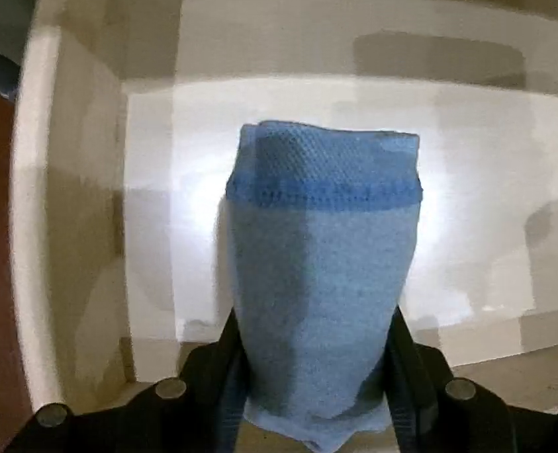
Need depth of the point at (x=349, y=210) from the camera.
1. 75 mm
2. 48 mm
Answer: 1. 75 mm
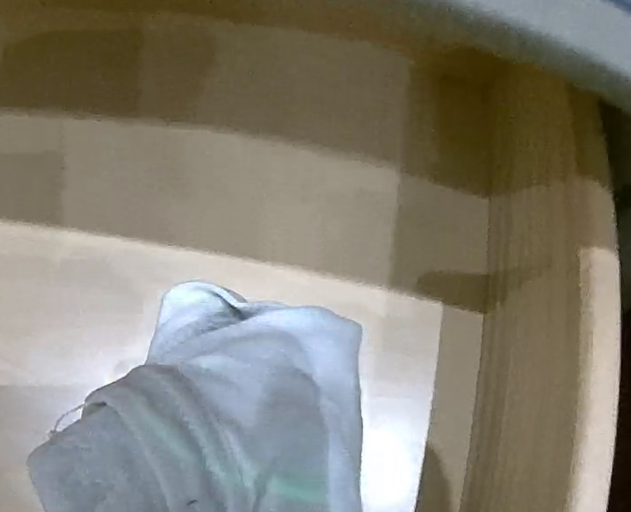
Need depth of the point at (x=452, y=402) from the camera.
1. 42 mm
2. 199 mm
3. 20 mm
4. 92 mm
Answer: 2. 199 mm
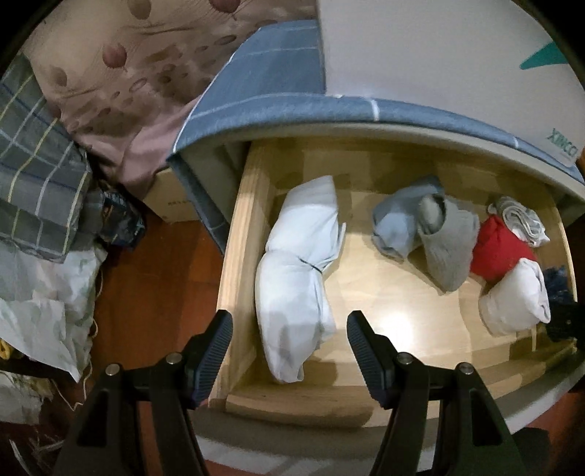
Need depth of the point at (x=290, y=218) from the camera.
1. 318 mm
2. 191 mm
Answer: 2. 191 mm
